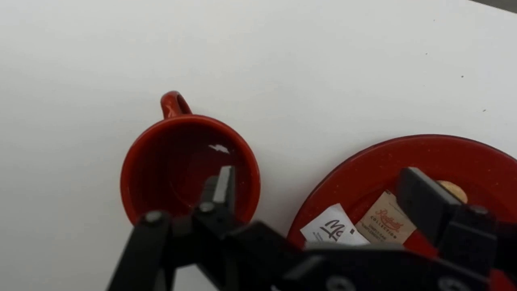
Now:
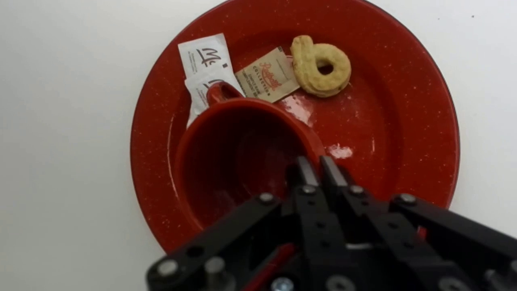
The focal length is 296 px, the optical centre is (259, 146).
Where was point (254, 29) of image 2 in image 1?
[366, 187]
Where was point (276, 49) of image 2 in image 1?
[384, 193]
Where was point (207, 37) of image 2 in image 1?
[325, 212]
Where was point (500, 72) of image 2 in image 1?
out of view
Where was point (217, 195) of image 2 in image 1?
out of view
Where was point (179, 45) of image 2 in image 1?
[302, 229]
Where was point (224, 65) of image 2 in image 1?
[351, 231]
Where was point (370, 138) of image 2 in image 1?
hidden
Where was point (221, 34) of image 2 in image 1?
[337, 204]
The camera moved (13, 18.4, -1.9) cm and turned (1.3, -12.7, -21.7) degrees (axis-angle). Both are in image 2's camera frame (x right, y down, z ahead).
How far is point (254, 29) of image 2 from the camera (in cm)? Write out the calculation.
Same point in image 1: (366, 187)
Lens distortion: small
With the camera's turn undone = (366, 187) rotated by (-1.3, 12.7, 21.7) degrees = (419, 253)
Shift in y = 253 - 29 = 224 px
Pixels from centre = 253 - 146 = 107 px
Depth = (focal length * move down - pixels from centre * move ahead) / shift = (296 * 18.4 - 107 * (-1.9)) / 224 = (5446.4 - (-203.3)) / 224 = 5649.7 / 224 = 25.2 cm
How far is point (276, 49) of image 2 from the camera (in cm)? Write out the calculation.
Same point in image 1: (384, 193)
Lens distortion: small
With the camera's turn undone = (384, 193) rotated by (-1.3, 12.7, 21.7) degrees = (437, 268)
Shift in y = 268 - 49 = 219 px
Pixels from centre = 268 - 146 = 122 px
Depth = (focal length * move down - pixels from centre * move ahead) / shift = (296 * 18.4 - 122 * (-1.9)) / 219 = (5446.4 - (-231.8)) / 219 = 5678.2 / 219 = 25.9 cm
